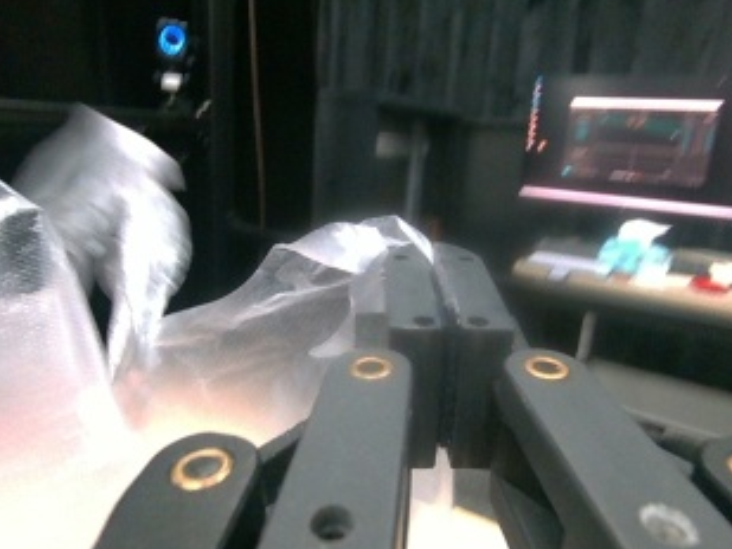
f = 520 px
Does the spot at pixel (354, 384) or the spot at pixel (546, 20) sit farther from the camera?
=> The spot at pixel (546, 20) is further.
Does the spot at pixel (427, 152) or the spot at pixel (657, 183) sit farther from the camera?
=> The spot at pixel (427, 152) is further.
Does the spot at pixel (548, 327) or the spot at pixel (491, 209) sit farther from the camera?
=> The spot at pixel (491, 209) is further.
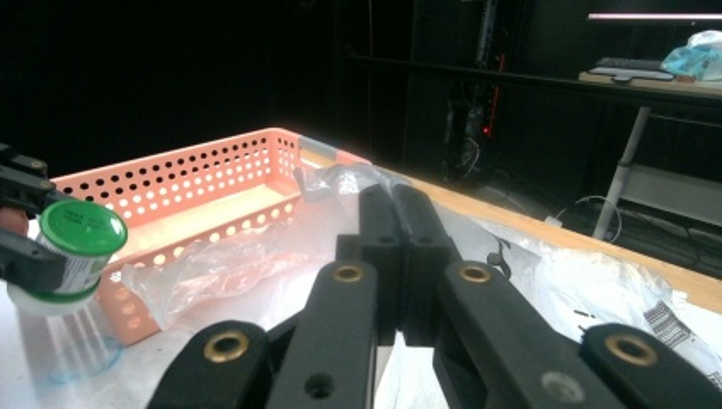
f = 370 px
Does the spot at pixel (491, 171) or the spot at pixel (292, 176) sit farther from the camera?
=> The spot at pixel (491, 171) is further.
Does the spot at pixel (290, 43) or the spot at pixel (544, 162) sit farther from the camera?
=> The spot at pixel (544, 162) is further.
Does the spot at pixel (482, 138) or the spot at pixel (174, 60) sit farther from the camera?
=> The spot at pixel (482, 138) is further.
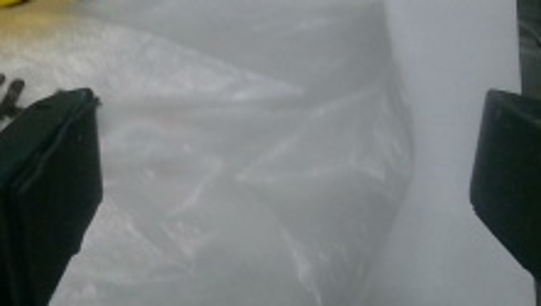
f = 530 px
Does the spot at pixel (177, 268) or the spot at pixel (28, 72) sit farther from the camera?
=> The spot at pixel (28, 72) is further.
Does the spot at pixel (529, 11) or the spot at pixel (152, 126) sit farther from the camera?
=> The spot at pixel (529, 11) is further.
